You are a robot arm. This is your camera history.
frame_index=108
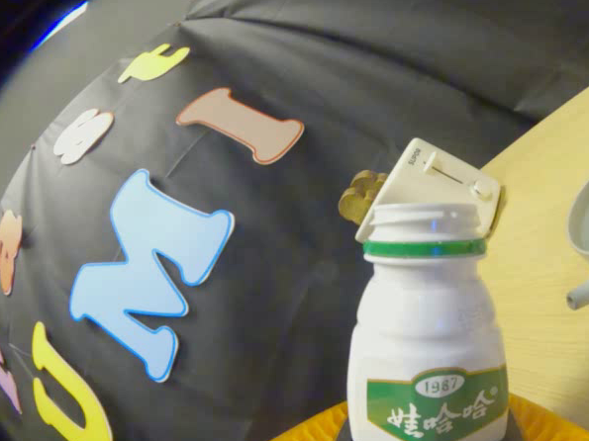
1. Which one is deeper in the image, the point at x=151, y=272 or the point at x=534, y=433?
the point at x=151, y=272
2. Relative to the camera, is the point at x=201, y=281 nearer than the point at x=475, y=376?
no
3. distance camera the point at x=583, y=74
16.5 inches
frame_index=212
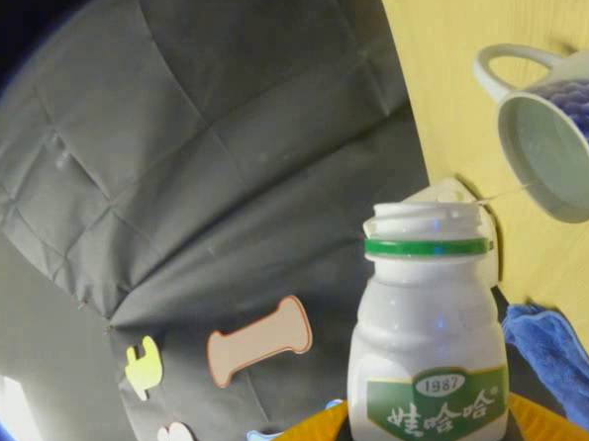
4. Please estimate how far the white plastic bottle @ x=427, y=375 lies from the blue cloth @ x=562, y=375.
17.2 inches
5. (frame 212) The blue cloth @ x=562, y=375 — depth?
11.1 inches
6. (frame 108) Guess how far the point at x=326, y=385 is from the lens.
20.3 inches
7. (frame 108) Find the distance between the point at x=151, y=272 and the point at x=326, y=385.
16.3 inches
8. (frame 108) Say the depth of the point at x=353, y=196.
20.0 inches
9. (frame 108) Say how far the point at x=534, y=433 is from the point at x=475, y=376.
1.7 inches
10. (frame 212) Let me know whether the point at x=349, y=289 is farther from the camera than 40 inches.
no
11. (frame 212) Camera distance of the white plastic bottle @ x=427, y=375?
3.0 inches
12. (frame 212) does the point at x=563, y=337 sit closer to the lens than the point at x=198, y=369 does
yes
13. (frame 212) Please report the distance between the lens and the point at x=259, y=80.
27.1 inches
